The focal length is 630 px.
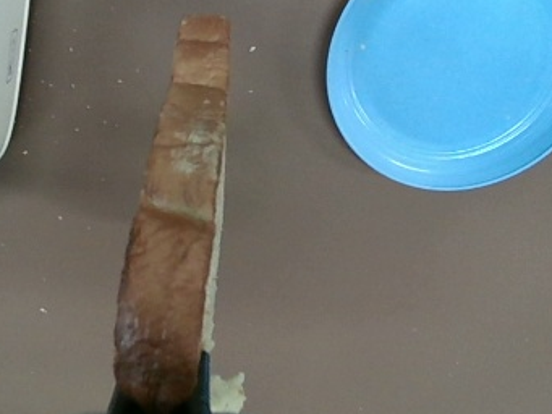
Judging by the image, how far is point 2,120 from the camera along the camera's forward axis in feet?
1.376

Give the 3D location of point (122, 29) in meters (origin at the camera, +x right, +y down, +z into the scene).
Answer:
(-0.113, -0.130, 0.443)

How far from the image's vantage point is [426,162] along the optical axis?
0.506m

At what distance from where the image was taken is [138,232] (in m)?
0.127

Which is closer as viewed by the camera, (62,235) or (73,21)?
(73,21)

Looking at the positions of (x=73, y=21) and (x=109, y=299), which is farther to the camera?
(x=109, y=299)

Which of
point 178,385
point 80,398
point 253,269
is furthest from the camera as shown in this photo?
point 80,398

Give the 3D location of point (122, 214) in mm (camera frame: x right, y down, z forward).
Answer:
(-130, 6, 519)

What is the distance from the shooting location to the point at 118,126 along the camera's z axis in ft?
1.575

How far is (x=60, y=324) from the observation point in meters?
0.570

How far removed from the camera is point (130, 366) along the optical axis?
128 millimetres

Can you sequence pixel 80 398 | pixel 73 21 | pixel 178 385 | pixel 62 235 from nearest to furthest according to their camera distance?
pixel 178 385 → pixel 73 21 → pixel 62 235 → pixel 80 398

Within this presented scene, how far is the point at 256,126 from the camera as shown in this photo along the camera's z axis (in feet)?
1.612

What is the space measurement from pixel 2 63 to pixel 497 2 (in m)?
0.346

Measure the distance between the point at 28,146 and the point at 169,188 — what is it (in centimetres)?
39.1

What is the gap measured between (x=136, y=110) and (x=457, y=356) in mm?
381

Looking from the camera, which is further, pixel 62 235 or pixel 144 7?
pixel 62 235

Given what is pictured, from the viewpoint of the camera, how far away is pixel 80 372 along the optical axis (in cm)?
60.0

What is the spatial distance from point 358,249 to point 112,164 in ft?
0.729

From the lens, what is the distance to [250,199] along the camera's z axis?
52.3 cm

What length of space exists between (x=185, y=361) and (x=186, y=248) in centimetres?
2.3

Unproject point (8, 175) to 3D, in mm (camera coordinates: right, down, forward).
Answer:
(-218, -25, 491)

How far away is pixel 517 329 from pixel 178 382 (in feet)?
1.793
